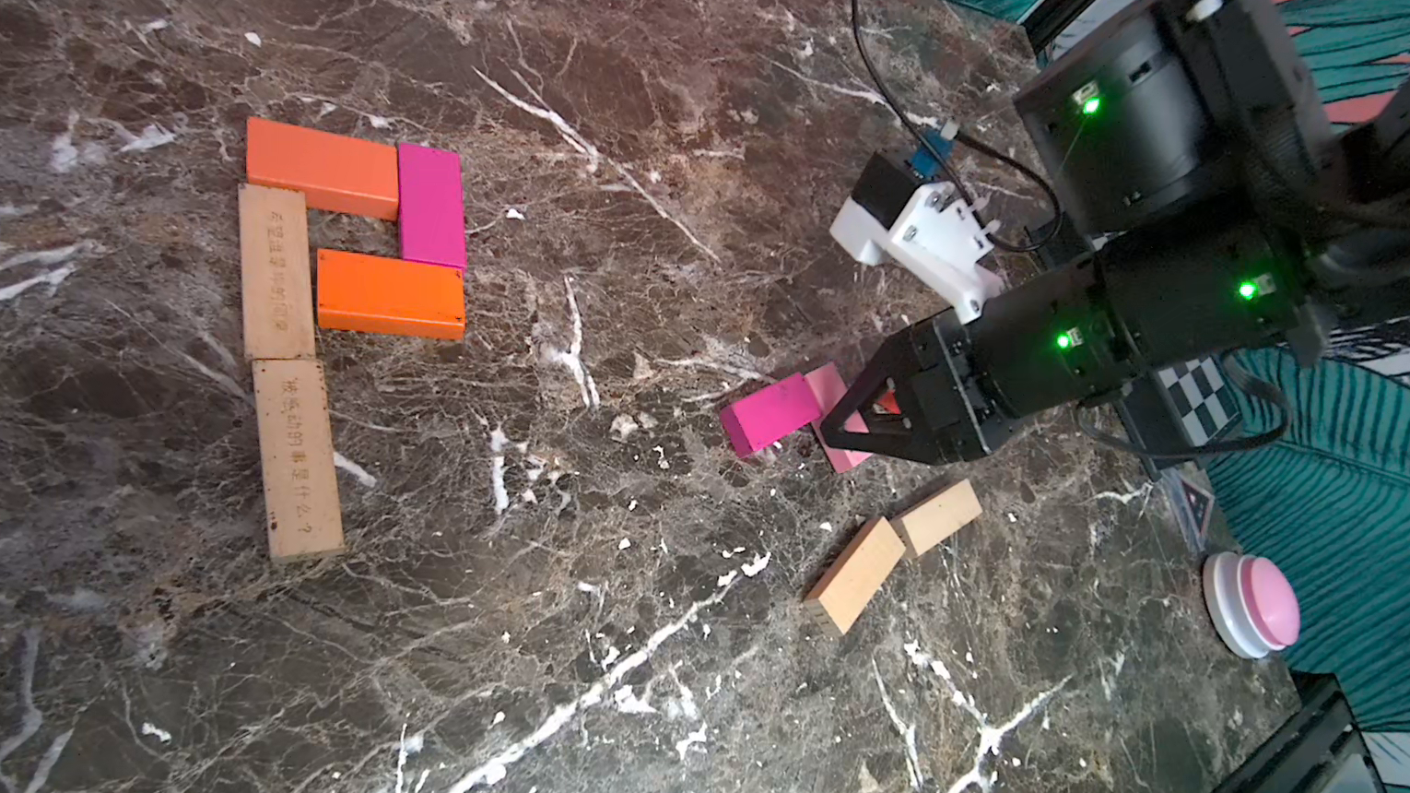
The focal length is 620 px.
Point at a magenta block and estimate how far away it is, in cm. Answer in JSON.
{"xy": [429, 170], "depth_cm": 30.1}
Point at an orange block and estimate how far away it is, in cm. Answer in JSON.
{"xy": [344, 170], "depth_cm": 28.2}
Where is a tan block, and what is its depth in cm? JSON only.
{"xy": [872, 554], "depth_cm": 36.6}
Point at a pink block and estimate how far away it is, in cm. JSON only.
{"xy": [773, 412], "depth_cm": 36.0}
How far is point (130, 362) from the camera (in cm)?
23.8
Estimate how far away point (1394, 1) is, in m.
0.528
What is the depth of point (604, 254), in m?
0.354
